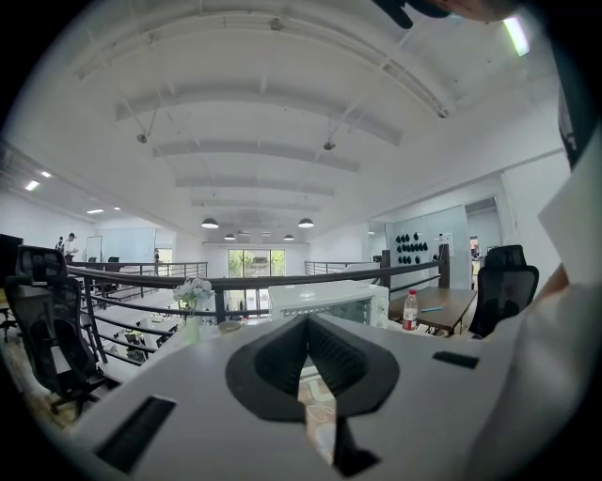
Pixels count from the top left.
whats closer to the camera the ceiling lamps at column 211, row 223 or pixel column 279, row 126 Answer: Pixel column 279, row 126 is the nearer one.
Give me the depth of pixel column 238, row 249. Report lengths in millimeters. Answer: It's about 5747mm away.
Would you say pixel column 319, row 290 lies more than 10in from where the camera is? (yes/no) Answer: yes
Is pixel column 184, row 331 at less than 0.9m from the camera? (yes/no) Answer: yes
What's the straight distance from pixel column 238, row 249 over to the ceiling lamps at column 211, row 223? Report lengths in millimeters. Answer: 2381mm
